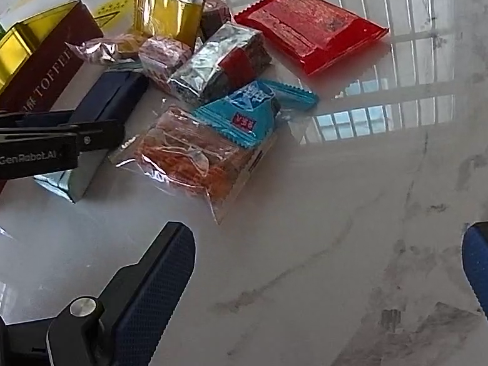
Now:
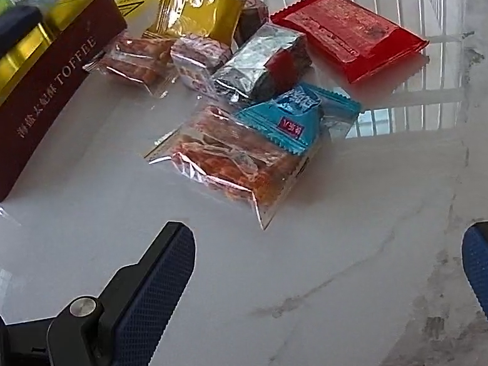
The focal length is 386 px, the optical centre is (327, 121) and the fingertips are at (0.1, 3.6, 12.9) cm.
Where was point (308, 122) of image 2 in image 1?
[260, 116]
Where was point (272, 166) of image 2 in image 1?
[225, 161]
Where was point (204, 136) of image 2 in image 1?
[165, 136]
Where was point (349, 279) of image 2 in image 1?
[304, 272]
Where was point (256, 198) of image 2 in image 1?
[210, 193]
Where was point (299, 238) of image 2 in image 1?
[255, 232]
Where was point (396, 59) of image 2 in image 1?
[354, 49]
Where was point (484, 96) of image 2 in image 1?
[446, 81]
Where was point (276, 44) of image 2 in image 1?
[233, 42]
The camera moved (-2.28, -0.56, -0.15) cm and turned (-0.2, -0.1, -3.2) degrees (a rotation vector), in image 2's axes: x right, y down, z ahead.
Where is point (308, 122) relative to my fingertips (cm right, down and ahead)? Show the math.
Match in image 1: (260, 116)
Lens distortion: small
With the camera's turn undone = (260, 116) rotated by (0.2, 0.1, 3.2) degrees = (261, 111)
Disparity in x = 261 − 308 = -47 px
Pixels from centre = 261 − 327 = -66 px
Depth = (focal length × move right − pixels from centre × move ahead) ÷ disparity = (386 × (-2.28) − (-66) × (-0.15)) ÷ (-47) = (-880.08 − 9.9) ÷ (-47) = -889.98 ÷ (-47) = 18.9 cm
Right of the camera = (x − centre x) × depth ÷ focal length = (308 − 327) × 18.9 ÷ 386 = -0.9 cm
Down from the camera = (y − centre y) × depth ÷ focal length = (122 − 121) × 18.9 ÷ 386 = 0.0 cm
From the fingertips = (right, down, depth) − fingertips = (-0.9, 0.0, 18.9) − (0.1, 3.6, 12.9) = (-1.0, -3.6, 6.0) cm
Between the fingers? no
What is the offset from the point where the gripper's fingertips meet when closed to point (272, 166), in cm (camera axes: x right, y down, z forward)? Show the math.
Match in image 1: (225, 161)
Lens distortion: small
With the camera's turn undone = (225, 161) rotated by (0.2, 0.1, 3.2) degrees = (224, 154)
Disparity in x = 224 − 272 = -48 px
Pixels from centre = 224 − 327 = -103 px
Depth = (focal length × move right − pixels from centre × move ahead) ÷ disparity = (386 × (-2.28) − (-103) × (-0.15)) ÷ (-48) = (-880.08 − 15.45) ÷ (-48) = -895.53 ÷ (-48) = 18.7 cm
Right of the camera = (x − centre x) × depth ÷ focal length = (272 − 327) × 18.7 ÷ 386 = -2.7 cm
Down from the camera = (y − centre y) × depth ÷ focal length = (166 − 121) × 18.7 ÷ 386 = 2.2 cm
From the fingertips = (right, down, depth) − fingertips = (-2.7, 2.2, 18.7) − (0.1, 3.6, 12.9) = (-2.8, -1.4, 5.8) cm
Between the fingers? no
